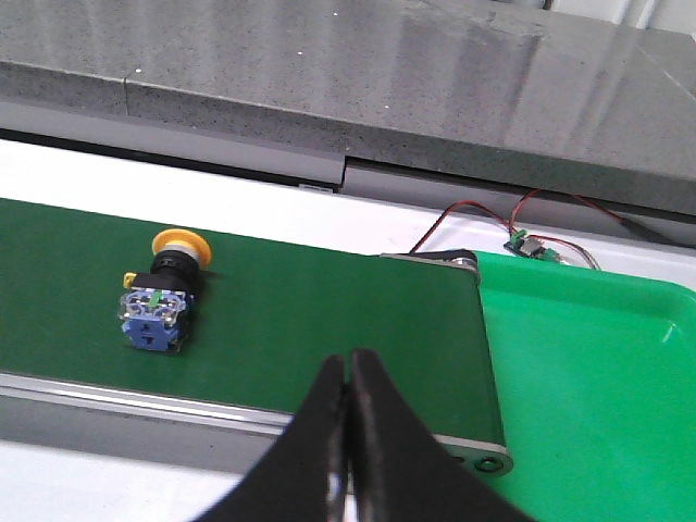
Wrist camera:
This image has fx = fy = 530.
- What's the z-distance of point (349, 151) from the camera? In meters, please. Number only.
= 0.547
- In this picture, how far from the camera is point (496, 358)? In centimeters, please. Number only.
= 43.5
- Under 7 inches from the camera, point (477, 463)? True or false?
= false
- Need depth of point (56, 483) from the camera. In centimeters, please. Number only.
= 31.6
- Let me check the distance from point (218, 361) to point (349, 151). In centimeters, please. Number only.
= 29.5
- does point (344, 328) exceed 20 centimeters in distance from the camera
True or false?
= true
